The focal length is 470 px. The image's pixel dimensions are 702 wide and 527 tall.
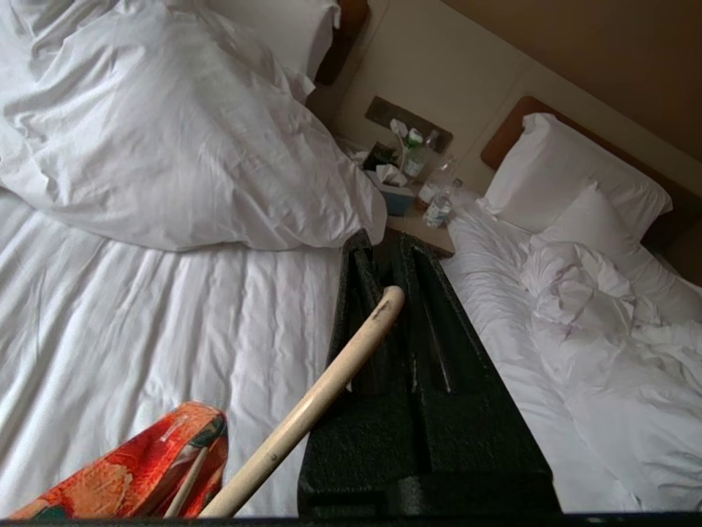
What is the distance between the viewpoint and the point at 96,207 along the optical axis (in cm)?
79.1

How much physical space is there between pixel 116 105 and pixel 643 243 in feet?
7.404

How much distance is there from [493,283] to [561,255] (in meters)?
0.239

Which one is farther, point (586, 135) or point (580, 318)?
point (586, 135)

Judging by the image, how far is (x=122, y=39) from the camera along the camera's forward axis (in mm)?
784

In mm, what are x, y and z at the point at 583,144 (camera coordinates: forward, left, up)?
(1764, -865, 443)

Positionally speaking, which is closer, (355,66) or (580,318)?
(580,318)

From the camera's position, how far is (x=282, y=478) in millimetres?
643

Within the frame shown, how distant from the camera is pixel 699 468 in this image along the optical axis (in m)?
0.857

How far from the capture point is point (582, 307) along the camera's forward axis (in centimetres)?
130.5

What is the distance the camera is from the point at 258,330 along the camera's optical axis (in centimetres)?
83.1

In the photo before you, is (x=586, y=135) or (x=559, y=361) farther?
(x=586, y=135)

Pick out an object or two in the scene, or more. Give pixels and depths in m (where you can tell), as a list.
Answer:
- shirt (137,476): 0.210 m
- cream hanger (321,388)

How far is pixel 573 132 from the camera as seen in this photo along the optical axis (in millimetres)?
1742

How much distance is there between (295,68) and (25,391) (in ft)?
3.692

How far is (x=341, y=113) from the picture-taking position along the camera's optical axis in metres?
1.732

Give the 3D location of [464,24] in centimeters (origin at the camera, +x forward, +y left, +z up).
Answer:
(156.1, -37.2, 78.6)

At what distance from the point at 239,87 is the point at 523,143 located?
3.959ft
